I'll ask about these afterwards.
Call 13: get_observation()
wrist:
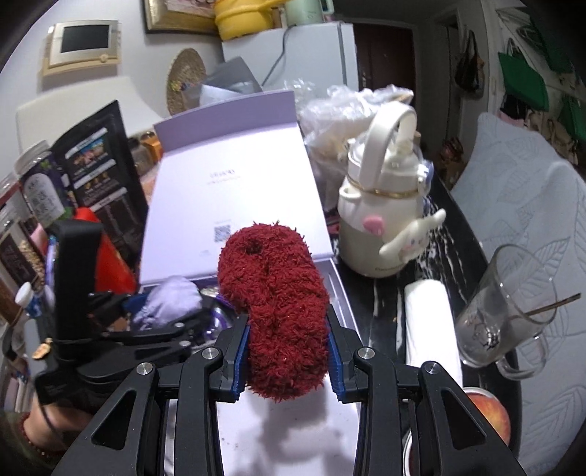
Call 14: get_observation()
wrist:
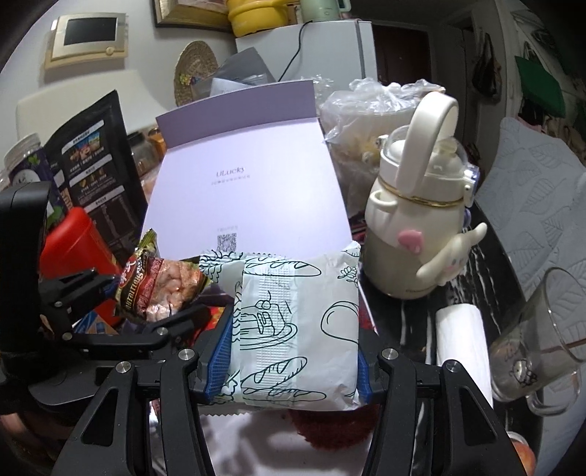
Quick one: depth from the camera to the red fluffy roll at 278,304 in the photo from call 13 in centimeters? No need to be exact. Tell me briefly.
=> That's 10 centimetres.
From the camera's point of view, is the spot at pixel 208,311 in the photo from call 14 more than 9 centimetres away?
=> yes
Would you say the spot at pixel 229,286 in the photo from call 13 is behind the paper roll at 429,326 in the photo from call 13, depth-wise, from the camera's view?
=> no
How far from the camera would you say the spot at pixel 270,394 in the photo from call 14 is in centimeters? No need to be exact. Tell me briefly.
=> It's 7 centimetres away.
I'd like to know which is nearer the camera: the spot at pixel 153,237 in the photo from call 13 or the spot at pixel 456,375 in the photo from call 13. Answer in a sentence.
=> The spot at pixel 456,375 in the photo from call 13 sits closer.
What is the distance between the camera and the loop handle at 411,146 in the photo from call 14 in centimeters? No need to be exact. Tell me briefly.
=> Somewhere near 12 centimetres.
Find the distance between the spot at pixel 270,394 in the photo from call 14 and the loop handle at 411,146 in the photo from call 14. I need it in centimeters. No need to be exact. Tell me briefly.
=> Around 15 centimetres.
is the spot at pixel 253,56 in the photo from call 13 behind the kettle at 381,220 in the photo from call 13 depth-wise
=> yes
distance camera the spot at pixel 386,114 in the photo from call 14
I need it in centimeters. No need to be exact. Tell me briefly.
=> It's about 21 centimetres away.
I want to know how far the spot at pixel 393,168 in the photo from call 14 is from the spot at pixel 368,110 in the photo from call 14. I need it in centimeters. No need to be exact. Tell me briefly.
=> I'd say 12 centimetres.
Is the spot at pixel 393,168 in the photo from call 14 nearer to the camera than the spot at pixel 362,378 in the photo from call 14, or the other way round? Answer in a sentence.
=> The spot at pixel 362,378 in the photo from call 14 is nearer.
